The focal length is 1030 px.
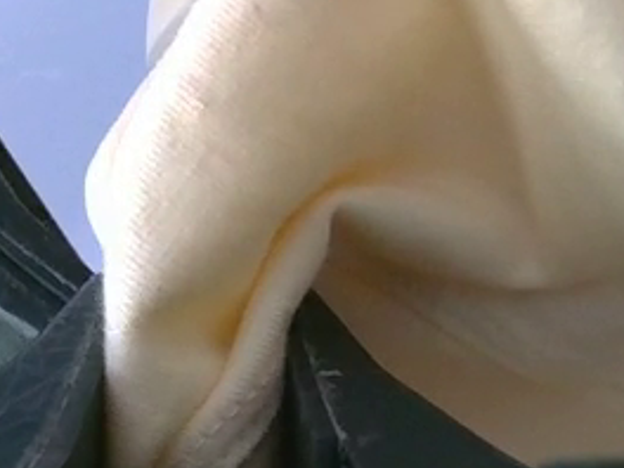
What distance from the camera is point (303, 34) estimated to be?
11.2 centimetres

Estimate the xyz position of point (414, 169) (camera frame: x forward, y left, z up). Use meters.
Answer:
(0.125, -0.012, 0.008)

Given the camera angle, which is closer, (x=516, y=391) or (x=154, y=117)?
(x=154, y=117)

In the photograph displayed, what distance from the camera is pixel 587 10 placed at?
115 millimetres

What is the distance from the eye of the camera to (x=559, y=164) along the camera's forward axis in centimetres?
12.5

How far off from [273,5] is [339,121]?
16 mm

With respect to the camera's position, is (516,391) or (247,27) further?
(516,391)

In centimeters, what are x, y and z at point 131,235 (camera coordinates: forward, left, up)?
(10.6, 1.9, 0.0)

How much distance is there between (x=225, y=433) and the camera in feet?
0.35

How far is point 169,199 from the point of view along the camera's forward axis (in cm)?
10.6

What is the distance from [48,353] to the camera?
109mm

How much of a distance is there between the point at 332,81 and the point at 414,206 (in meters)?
0.02

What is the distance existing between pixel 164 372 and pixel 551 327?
0.198ft

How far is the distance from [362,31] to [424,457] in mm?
51

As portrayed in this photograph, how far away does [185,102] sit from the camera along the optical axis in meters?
0.11

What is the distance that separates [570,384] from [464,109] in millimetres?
46

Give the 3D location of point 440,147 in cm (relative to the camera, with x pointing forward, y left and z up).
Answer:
(12.6, -1.5, 1.1)

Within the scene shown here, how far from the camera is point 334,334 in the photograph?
11.8cm

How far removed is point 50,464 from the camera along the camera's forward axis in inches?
3.17

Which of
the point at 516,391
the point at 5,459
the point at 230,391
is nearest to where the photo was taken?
the point at 5,459

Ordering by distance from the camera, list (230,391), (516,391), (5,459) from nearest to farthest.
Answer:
1. (5,459)
2. (230,391)
3. (516,391)

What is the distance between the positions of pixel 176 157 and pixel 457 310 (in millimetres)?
52

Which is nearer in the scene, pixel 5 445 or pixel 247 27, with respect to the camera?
pixel 5 445
